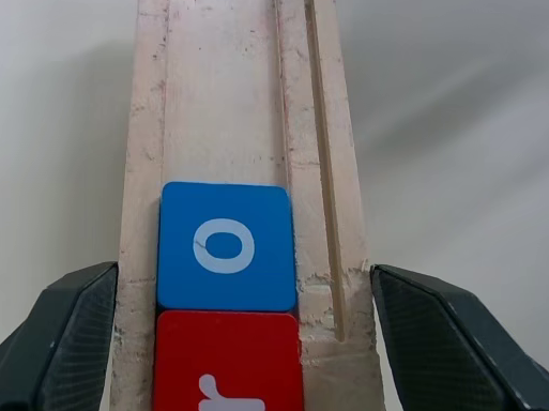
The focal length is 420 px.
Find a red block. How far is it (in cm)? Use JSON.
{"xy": [229, 394], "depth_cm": 8.6}
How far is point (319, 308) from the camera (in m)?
0.100
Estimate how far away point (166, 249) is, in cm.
9.8
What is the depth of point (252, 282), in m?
0.096
